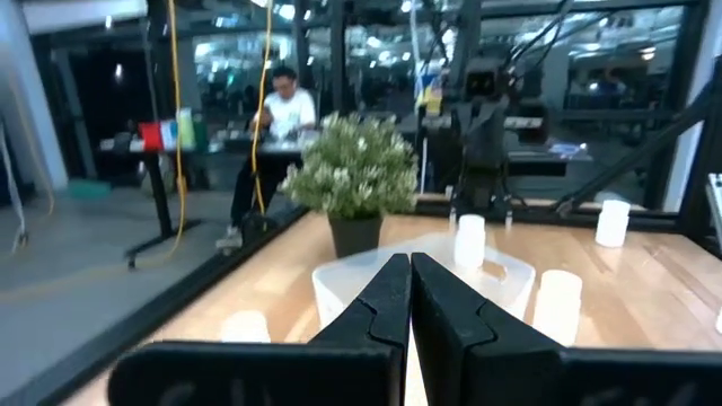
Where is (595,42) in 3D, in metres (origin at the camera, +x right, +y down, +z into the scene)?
(1.816, -1.295, 2.844)

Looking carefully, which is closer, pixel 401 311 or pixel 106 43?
pixel 401 311

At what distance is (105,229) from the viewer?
2.982 meters

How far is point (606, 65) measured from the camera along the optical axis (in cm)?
288.5

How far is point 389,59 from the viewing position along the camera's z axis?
259.0 cm

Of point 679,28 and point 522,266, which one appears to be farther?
point 679,28

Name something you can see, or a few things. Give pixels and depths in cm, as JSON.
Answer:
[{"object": "basket", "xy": [339, 276], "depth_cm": 38.4}, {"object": "bushy plant", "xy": [354, 169], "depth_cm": 47.7}]

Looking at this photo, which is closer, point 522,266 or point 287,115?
point 522,266

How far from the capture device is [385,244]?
0.630 meters

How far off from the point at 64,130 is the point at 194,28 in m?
1.814

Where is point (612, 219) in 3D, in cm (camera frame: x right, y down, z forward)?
(40.5, 2.1, 59.3)

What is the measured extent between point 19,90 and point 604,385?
4.921m

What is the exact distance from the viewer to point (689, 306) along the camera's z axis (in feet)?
1.431

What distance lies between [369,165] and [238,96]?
137.44 inches

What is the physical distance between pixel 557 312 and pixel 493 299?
68 mm

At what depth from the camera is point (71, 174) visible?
392.5 centimetres

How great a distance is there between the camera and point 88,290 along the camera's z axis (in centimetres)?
206.7

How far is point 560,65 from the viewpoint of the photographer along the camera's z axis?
292.1 cm
